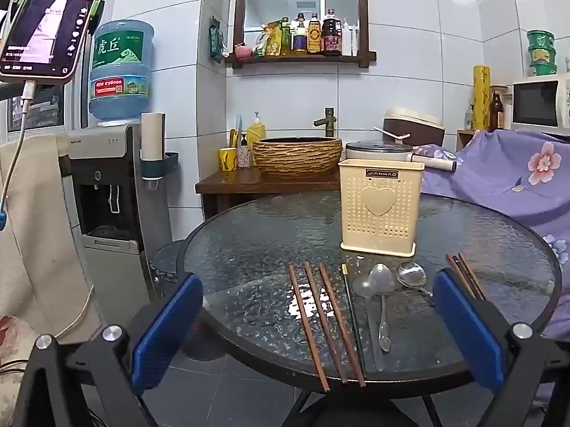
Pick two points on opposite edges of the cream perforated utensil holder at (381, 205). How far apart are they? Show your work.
Physical span ≈ 13.2 cm
Edge pixels: (341, 204), (417, 210)
Apparent span = √((417 − 341)² + (210 − 204)²) = 76 px
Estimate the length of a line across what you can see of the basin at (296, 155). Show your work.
Physical span ≈ 36.0 cm
Edge pixels: (253, 158), (340, 156)
Apparent span = √((340 − 253)² + (158 − 156)²) = 87 px
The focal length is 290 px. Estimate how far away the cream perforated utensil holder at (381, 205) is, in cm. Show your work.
Distance = focal length × physical span / apparent span = 290 × 13.2 / 76 = 50.4 cm
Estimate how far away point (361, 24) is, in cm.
134.2
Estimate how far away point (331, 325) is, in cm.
31.3
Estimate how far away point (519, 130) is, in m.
1.057
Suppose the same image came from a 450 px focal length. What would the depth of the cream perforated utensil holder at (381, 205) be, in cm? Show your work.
Distance = focal length × physical span / apparent span = 450 × 13.2 / 76 = 78.2 cm
